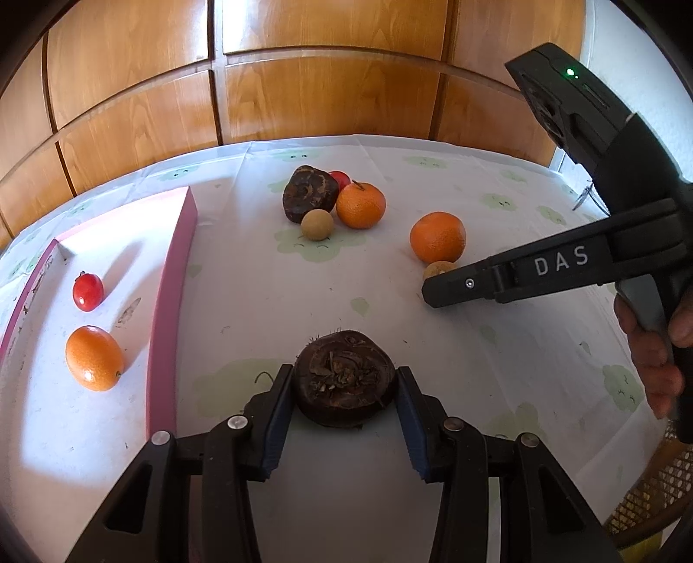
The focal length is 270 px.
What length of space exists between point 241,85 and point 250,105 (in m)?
0.042

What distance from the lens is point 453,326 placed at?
15.4 cm

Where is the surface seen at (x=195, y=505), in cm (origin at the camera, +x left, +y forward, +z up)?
(6.5, 7.7, -8.9)

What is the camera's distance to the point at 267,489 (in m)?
0.089

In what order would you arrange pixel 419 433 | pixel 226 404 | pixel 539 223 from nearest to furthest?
1. pixel 419 433
2. pixel 226 404
3. pixel 539 223

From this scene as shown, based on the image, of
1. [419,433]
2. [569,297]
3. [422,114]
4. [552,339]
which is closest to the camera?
[419,433]

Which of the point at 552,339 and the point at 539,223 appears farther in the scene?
the point at 539,223

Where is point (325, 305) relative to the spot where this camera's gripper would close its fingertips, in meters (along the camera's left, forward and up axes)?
(0.011, 0.028, 0.033)

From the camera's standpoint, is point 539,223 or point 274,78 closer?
point 539,223

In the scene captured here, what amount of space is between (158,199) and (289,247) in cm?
14.0

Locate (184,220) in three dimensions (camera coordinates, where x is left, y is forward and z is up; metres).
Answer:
(0.123, 0.171, 0.062)

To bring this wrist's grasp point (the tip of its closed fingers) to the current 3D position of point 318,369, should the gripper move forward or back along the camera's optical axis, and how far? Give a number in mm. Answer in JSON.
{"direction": "back", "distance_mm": 27}

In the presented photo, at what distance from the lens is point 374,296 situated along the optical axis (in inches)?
6.55

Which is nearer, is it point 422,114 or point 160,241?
point 160,241

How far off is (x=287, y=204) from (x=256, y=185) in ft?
0.267

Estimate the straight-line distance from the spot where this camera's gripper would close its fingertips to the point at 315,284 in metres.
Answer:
0.062

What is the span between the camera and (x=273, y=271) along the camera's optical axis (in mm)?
175

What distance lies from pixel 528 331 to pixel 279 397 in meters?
0.166

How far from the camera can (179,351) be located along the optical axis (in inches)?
5.04

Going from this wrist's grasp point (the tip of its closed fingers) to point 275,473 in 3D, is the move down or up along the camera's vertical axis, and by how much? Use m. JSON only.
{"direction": "down", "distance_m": 0.039}

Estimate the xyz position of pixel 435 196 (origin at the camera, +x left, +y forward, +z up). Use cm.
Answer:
(-9.9, 26.4, 11.4)

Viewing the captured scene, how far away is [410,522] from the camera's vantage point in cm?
8.2

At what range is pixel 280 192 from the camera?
0.247m

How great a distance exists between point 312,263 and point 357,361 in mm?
95

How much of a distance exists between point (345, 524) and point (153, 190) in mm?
383

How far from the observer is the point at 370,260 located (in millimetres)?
188

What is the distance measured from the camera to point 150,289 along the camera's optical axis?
150 millimetres
